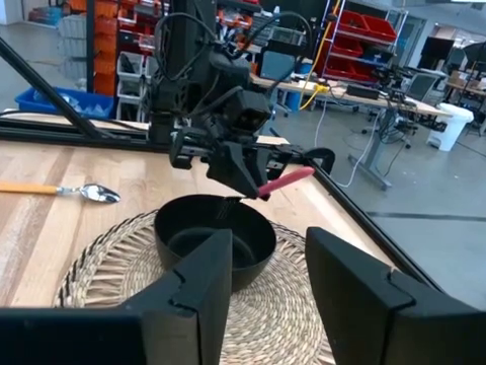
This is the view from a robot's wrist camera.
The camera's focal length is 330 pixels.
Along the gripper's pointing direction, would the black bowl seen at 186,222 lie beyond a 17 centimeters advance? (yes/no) Yes.
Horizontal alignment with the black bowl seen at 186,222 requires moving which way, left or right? Left.
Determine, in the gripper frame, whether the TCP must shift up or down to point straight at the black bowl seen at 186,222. Down.
